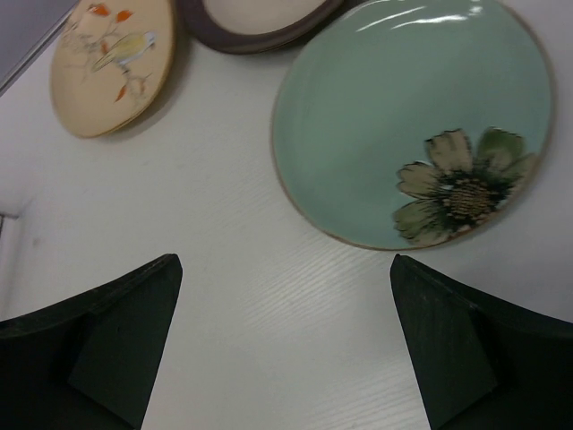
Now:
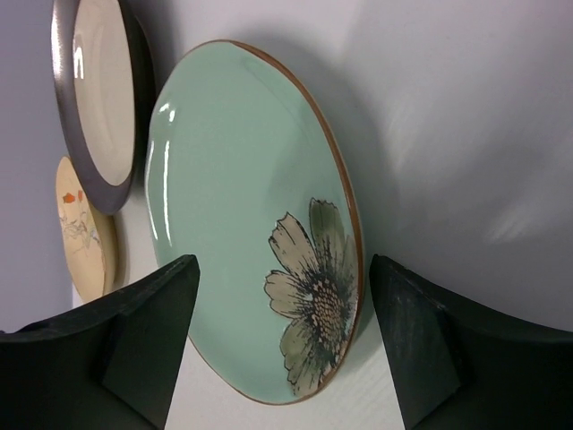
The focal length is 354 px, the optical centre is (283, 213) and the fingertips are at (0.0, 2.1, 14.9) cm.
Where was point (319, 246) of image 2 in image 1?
[480, 157]
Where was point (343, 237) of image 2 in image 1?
[517, 155]
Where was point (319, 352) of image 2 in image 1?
[447, 221]
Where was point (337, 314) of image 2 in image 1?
[481, 199]
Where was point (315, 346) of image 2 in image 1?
[442, 218]
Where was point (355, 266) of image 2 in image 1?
[526, 172]
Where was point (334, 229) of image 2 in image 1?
[506, 149]
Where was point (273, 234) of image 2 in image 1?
[433, 138]
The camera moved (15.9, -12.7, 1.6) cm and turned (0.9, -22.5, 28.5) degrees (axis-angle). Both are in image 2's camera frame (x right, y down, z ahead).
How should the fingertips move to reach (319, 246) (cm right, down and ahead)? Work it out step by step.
Same point in image 1: (480, 157)
Lens distortion: small
With the camera's turn undone = (480, 157) rotated by (-0.9, 22.5, -28.5) degrees = (640, -16)
Shift in x = 640 − 319 = 321 px
Pixels from centre = 640 − 283 = 357 px
Depth = (focal length × move right − pixels from centre × move ahead) ÷ shift = (354 × 15.9 − 357 × 1.6) ÷ 321 = (5628.6 − 571.2) ÷ 321 = 5057.4 ÷ 321 = 15.8 cm
Right of the camera = (x − centre x) × depth ÷ focal length = (319 − 283) × 15.8 ÷ 354 = 1.6 cm
Down from the camera = (y − centre y) × depth ÷ focal length = (246 − 213) × 15.8 ÷ 354 = 1.5 cm
From the fingertips = (right, down, depth) − fingertips = (1.6, 1.5, 15.8) − (0.0, 2.1, 14.9) = (1.6, -0.6, 0.9) cm
Would closing now pinch that exact spot? maybe
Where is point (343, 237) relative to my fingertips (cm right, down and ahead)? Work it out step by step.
Same point in image 1: (517, 155)
Lens distortion: small
With the camera's turn undone = (517, 155) rotated by (-0.9, 22.5, -28.5) degrees = (700, -55)
Shift in x = 700 − 343 = 357 px
Pixels from centre = 700 − 283 = 417 px
Depth = (focal length × move right − pixels from centre × move ahead) ÷ shift = (354 × 15.9 − 417 × 1.6) ÷ 357 = (5628.6 − 667.2) ÷ 357 = 4961.4 ÷ 357 = 13.9 cm
Right of the camera = (x − centre x) × depth ÷ focal length = (343 − 283) × 13.9 ÷ 354 = 2.4 cm
Down from the camera = (y − centre y) × depth ÷ focal length = (237 − 213) × 13.9 ÷ 354 = 0.9 cm
From the fingertips = (right, down, depth) − fingertips = (2.4, 0.9, 13.9) − (0.0, 2.1, 14.9) = (2.4, -1.2, -1.0) cm
Would closing now pinch that exact spot? maybe
